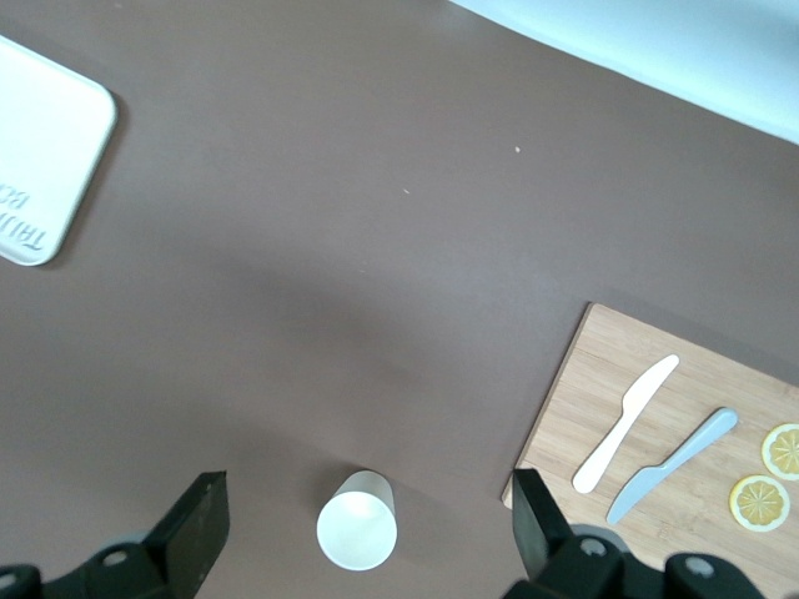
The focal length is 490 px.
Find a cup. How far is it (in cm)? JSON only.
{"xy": [356, 524], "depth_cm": 49.2}
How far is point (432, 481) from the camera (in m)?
0.532
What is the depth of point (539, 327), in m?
0.518
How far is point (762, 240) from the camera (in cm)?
50.0
